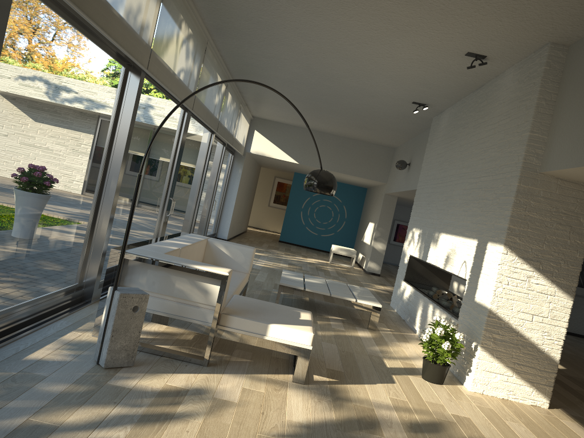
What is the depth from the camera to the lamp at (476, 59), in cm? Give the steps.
Edges: (465, 55), (486, 55)
True span across the view ≈ 21.1 cm
Span in pixels = 486 - 465 = 21 px
Focal length ≈ 510 px
Depth = focal length · true span / span in pixels = 510 · 21.1 / 21 = 512.4 cm
